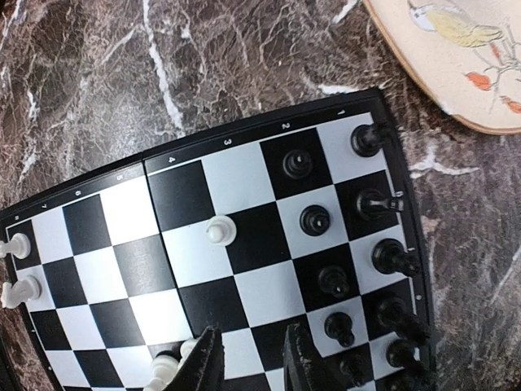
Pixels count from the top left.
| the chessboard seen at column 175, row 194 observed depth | 14 cm. |
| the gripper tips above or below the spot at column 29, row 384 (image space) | Above. |
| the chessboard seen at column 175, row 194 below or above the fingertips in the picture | Above. |
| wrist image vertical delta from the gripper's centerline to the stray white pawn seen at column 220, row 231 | Up by 1 cm. |
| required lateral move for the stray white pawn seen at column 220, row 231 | Left. |
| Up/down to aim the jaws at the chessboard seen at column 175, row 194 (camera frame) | Up. |
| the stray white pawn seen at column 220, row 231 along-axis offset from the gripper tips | 6 cm. |
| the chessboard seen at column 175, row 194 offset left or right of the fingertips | Left by 4 cm. |
